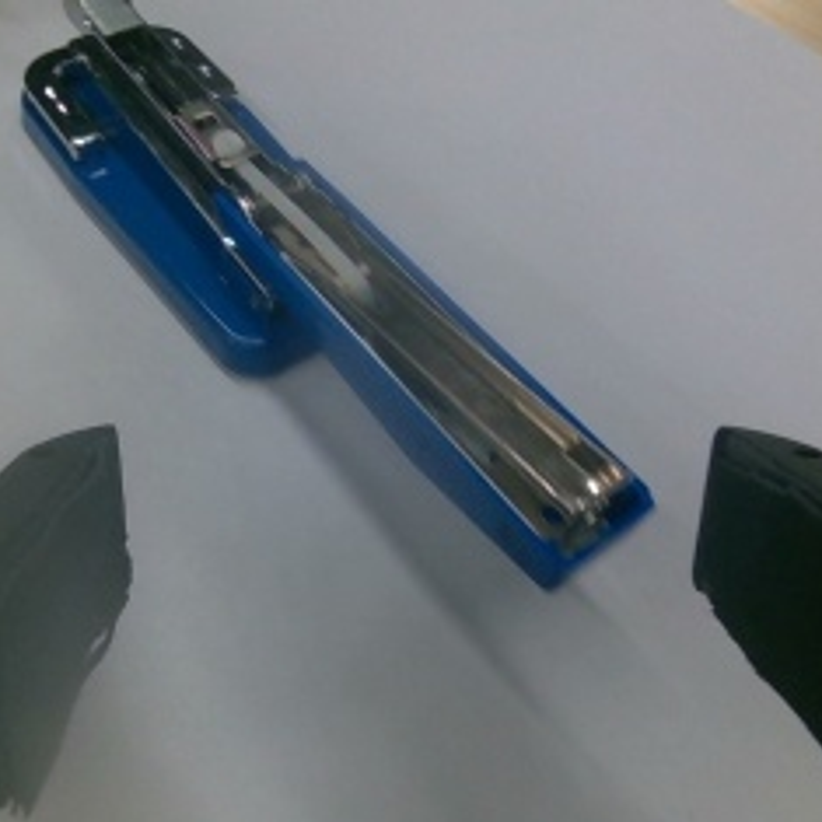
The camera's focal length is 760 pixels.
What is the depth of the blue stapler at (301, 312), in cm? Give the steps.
Physical span ≈ 4.6 cm
Opposite edges: (243, 372), (380, 233)
Apparent span = √((380 - 243)² + (372 - 233)²) = 195 px
Distance = focal length × physical span / apparent span = 760 × 4.6 / 195 = 17.9 cm
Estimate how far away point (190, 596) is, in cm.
15.5
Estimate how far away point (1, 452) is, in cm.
17.1
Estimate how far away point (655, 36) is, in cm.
28.2
